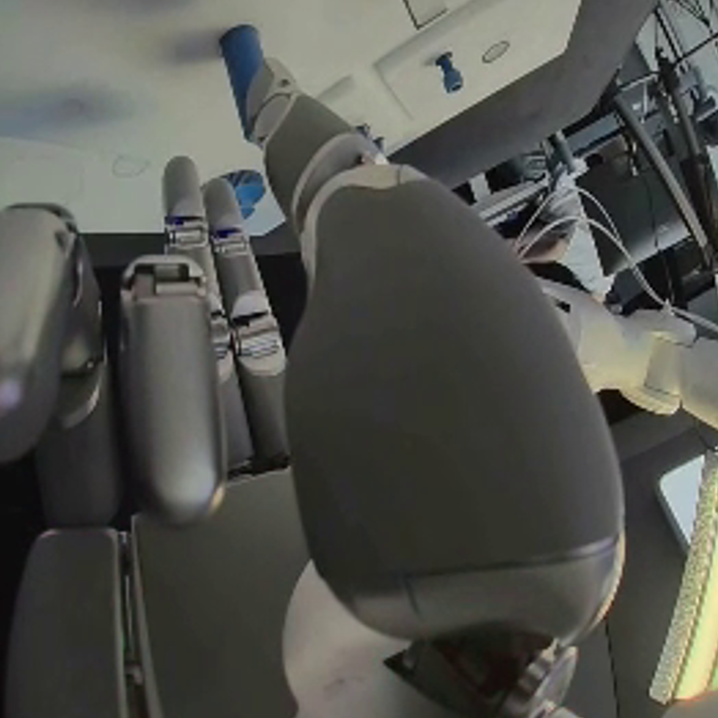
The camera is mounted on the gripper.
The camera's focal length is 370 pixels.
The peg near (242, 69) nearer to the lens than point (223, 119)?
Yes.

